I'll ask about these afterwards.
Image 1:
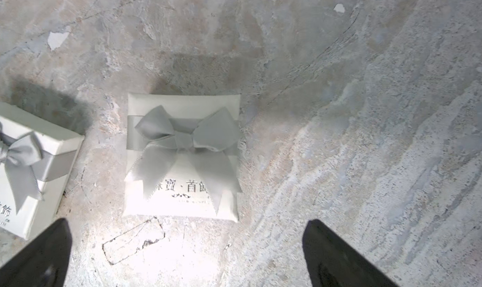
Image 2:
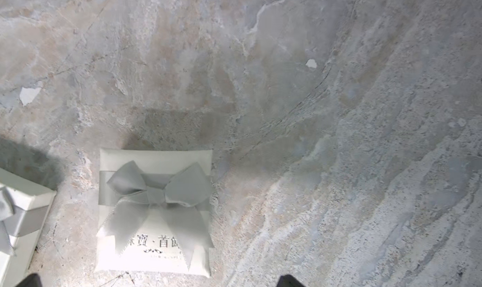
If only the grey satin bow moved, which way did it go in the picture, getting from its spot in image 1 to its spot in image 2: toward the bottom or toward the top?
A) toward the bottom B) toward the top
A

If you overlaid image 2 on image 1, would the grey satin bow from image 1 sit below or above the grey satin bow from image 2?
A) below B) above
B

